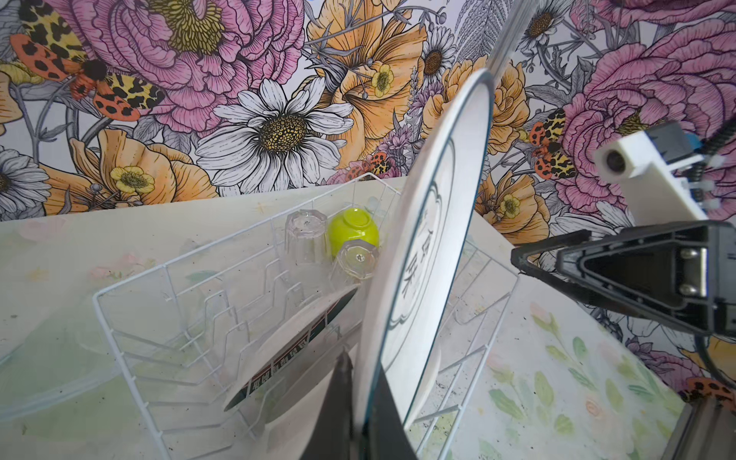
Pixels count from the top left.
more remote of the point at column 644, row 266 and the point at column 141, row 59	The point at column 141, row 59
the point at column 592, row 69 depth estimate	556 millimeters
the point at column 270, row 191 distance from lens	638 millimeters
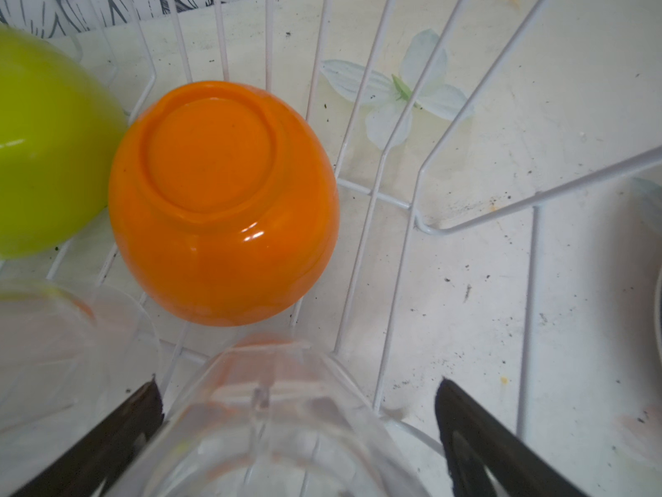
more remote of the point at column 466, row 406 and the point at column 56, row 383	The point at column 56, row 383
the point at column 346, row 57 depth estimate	219 millimeters
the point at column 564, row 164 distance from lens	225 millimeters
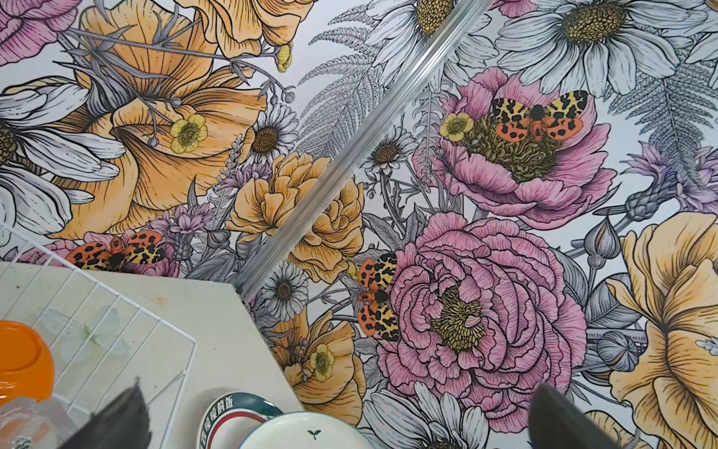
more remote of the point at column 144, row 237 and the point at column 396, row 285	The point at column 396, row 285
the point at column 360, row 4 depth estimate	620 millimeters
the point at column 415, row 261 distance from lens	761 millimeters
